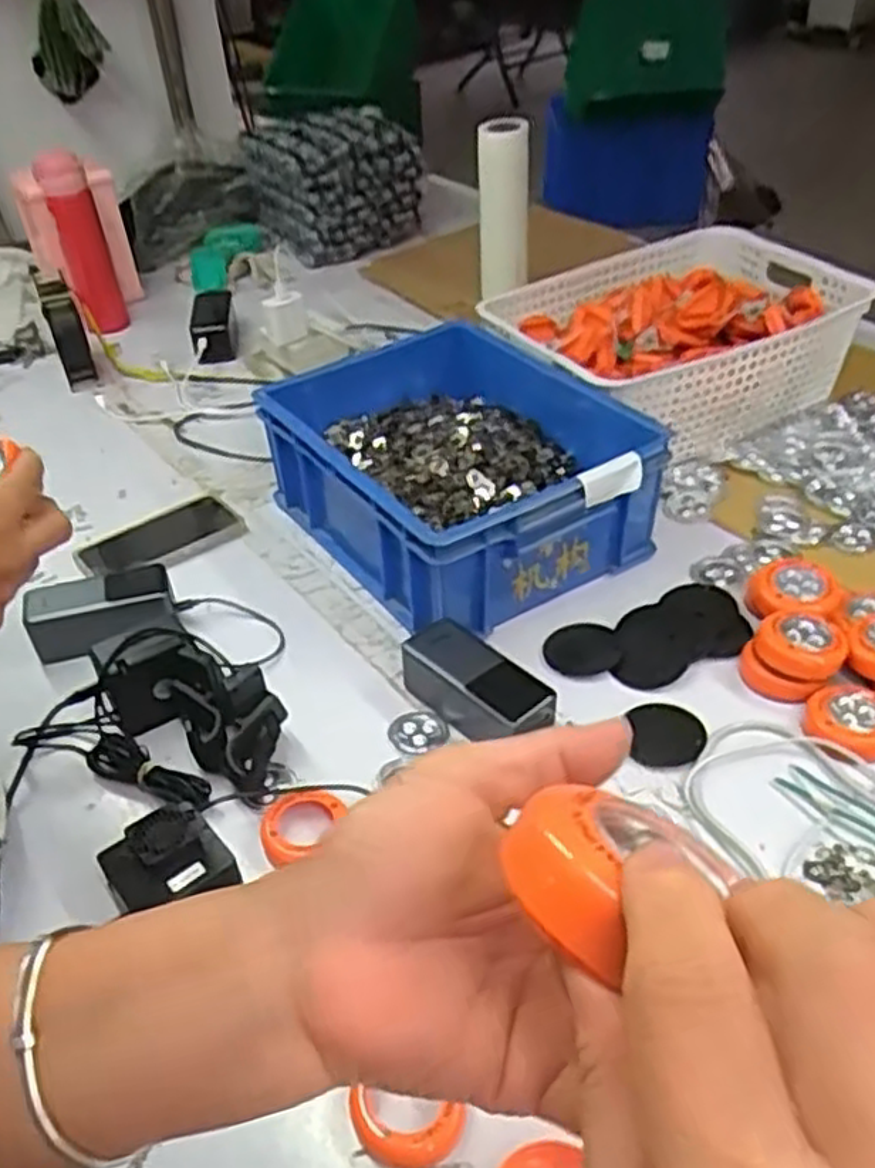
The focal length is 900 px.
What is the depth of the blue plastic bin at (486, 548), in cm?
88.9
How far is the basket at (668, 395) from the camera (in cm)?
100.9
